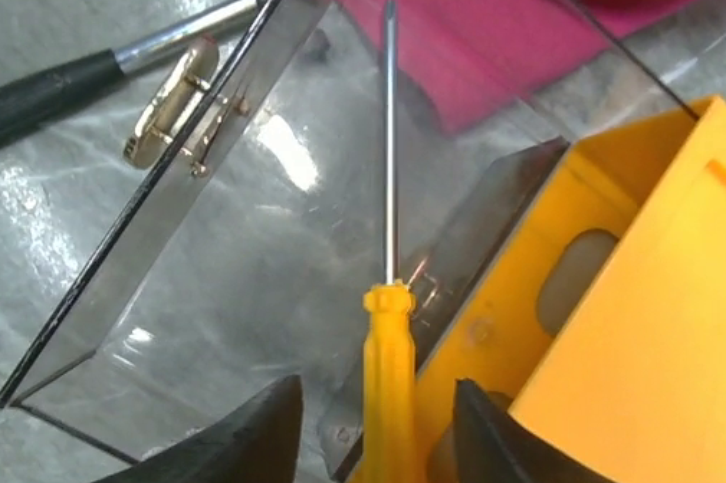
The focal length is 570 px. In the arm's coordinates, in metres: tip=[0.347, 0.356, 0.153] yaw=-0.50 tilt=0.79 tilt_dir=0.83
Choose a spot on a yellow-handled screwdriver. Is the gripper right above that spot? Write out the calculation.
Yellow-handled screwdriver: pixel (387, 367)
Going straight down, the gripper lands at: (324, 327)
Gap right in the image ~ 0.009 m
Gap up in the image ~ -0.001 m
Image right, in the arm's axes = (cos(yaw), sin(yaw)) = (cos(-0.50), sin(-0.50)) = (0.878, -0.479)
Image up, in the arm's axes = (-sin(yaw), cos(yaw)) = (0.479, 0.878)
Move = gap right * image right + gap up * image up = 0.009 * (0.878, -0.479) + (-0.001) * (0.479, 0.878) = (0.007, -0.005) m
New position = tip + move = (0.347, 0.356) + (0.007, -0.005) = (0.354, 0.351) m
Length of the move = sqrt(0.007**2 + (-0.005)**2) = 0.009 m
Lined up (within 0.02 m)? 0.009 < 0.02, so yes
